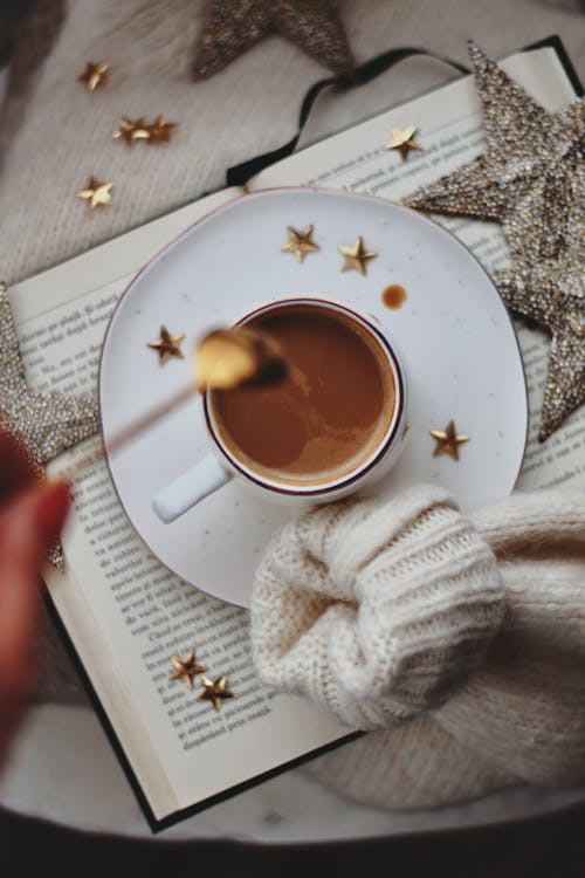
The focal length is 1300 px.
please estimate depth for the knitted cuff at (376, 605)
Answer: Estimated at 39.6 centimeters.
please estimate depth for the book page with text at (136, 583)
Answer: Estimated at 49.2 centimeters.
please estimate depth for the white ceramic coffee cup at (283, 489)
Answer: Estimated at 43.0 centimeters.
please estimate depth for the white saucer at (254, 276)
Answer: Estimated at 47.1 centimeters.
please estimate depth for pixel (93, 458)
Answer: Estimated at 48.4 centimeters.
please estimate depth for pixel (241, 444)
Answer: Estimated at 44.5 centimeters.
